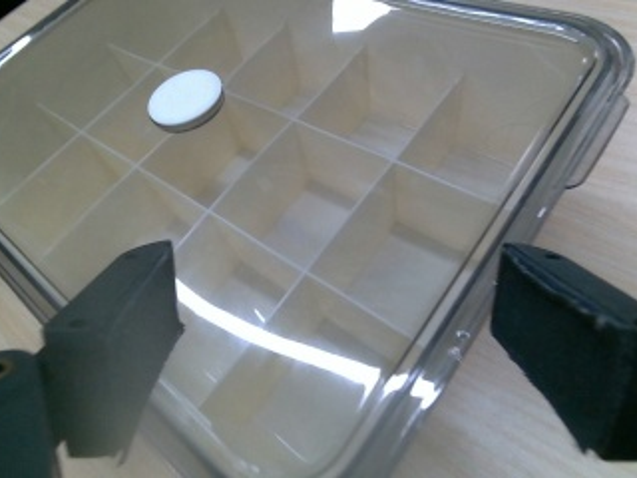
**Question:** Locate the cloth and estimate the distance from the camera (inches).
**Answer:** not visible

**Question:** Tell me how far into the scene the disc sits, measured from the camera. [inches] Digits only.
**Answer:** 7.3

